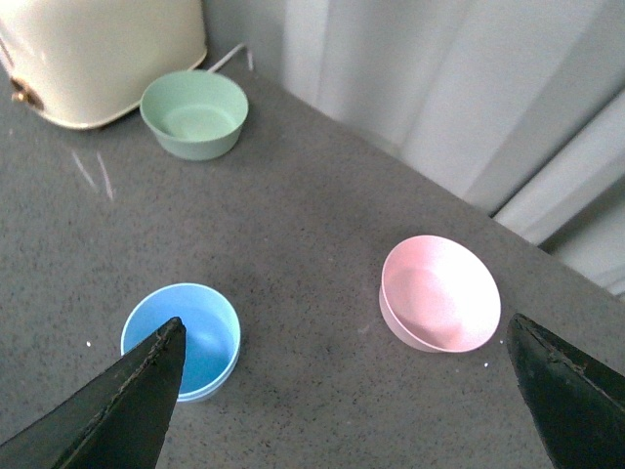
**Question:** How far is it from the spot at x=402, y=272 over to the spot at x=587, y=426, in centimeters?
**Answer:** 34.7 centimeters

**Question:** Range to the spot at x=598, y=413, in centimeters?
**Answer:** 7.2 centimeters

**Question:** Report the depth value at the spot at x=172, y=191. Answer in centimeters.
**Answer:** 44.1 centimeters

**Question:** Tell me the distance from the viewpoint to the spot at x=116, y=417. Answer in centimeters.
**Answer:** 7.0 centimeters

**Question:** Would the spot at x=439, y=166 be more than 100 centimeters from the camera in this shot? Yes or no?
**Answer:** No

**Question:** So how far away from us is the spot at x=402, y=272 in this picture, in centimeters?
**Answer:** 41.9 centimeters

